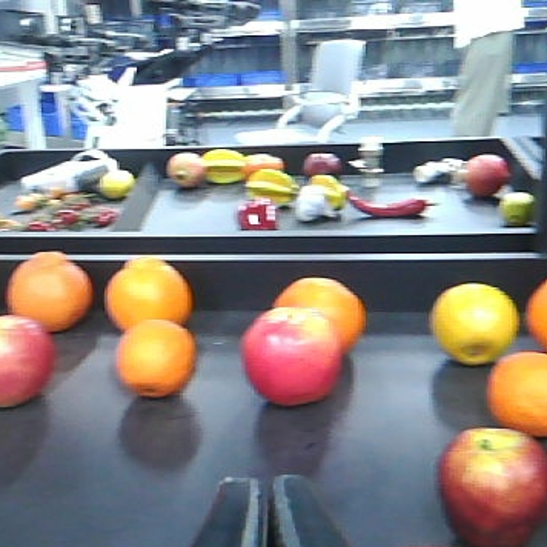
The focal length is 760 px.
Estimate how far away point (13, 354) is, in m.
0.72
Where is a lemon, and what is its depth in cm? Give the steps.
Position in the image: (472, 315)
Edges: (444, 351), (503, 292)
Apparent span = sqrt((503 - 444)**2 + (351 - 292)**2) = 83 px
Physical span ~ 8.3 cm
Distance = focal length * physical span / apparent span = 760 * 8.3 / 83 = 76.0 cm
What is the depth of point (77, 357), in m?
0.87
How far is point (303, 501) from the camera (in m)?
0.11
